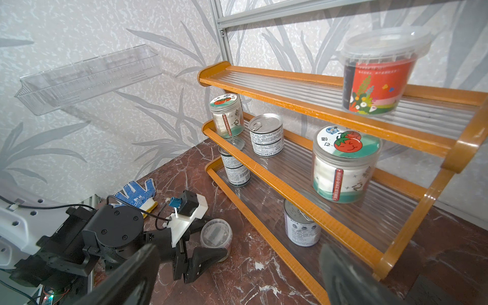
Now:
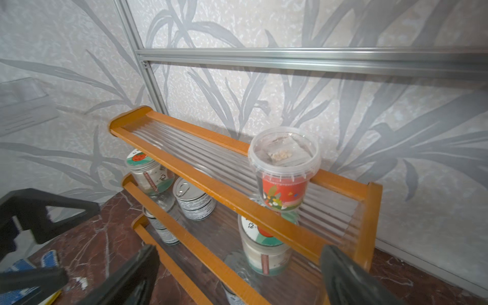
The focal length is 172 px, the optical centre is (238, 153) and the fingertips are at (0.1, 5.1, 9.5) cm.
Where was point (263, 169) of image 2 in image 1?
[359, 56]
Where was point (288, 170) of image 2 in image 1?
[390, 49]
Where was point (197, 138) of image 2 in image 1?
[274, 79]
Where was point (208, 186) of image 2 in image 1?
[290, 102]
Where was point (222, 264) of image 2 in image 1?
[289, 188]
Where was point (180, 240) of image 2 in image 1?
[248, 175]
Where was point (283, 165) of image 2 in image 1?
[383, 47]
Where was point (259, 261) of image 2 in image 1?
[331, 181]
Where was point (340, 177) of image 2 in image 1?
[446, 89]
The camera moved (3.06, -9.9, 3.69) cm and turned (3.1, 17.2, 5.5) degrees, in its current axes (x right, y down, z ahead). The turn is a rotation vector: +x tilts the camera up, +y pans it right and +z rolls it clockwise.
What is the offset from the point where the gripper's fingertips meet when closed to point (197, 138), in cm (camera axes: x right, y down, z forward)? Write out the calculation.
In image 1: (274, 79)
Lens distortion: small, but non-square pixels can throw off triangulation
Depth by eye ≈ 32.5 cm
Right of the camera ≈ -7.8 cm
Down from the camera ≈ -2.6 cm
From the fingertips = (right, down, depth) − fingertips = (-7.8, -2.6, 32.5) − (0.1, 5.1, 9.5) = (-7.9, -7.7, 23.0) cm
Between the fingers? no
